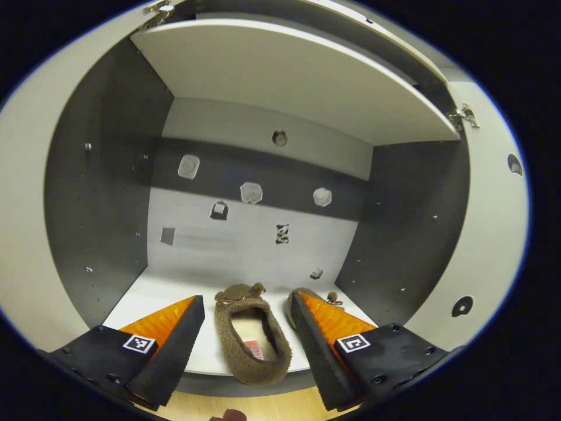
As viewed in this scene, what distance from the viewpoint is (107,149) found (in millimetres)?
143

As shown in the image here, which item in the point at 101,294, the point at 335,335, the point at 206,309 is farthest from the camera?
the point at 206,309

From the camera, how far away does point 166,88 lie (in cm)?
23.2

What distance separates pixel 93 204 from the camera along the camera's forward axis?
137 mm

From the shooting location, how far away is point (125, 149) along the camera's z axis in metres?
0.188

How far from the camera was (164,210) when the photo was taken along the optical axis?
0.345m

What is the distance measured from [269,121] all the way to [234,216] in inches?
9.52

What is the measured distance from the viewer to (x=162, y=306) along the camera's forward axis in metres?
0.245

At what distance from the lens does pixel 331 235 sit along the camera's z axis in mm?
467

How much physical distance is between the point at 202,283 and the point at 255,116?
43.6 centimetres

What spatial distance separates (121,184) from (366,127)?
0.470 metres

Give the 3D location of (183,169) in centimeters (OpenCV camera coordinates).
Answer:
(-19.4, -9.6, 33.3)

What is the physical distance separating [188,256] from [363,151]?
0.524m

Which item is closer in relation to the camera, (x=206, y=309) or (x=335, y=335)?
(x=335, y=335)

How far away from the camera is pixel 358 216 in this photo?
46.8 cm

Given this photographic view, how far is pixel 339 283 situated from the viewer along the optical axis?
1.575 feet

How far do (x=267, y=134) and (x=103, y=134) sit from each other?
302 mm

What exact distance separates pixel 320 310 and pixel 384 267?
308mm

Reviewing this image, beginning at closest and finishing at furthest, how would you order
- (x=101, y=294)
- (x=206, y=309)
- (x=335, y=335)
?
(x=335, y=335) → (x=101, y=294) → (x=206, y=309)

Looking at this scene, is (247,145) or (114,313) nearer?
(114,313)

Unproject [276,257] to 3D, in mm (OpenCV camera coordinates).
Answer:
(-8, 131, 448)

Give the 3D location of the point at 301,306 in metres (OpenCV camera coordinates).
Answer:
(0.019, 0.082, 0.125)

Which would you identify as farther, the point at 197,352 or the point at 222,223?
the point at 222,223
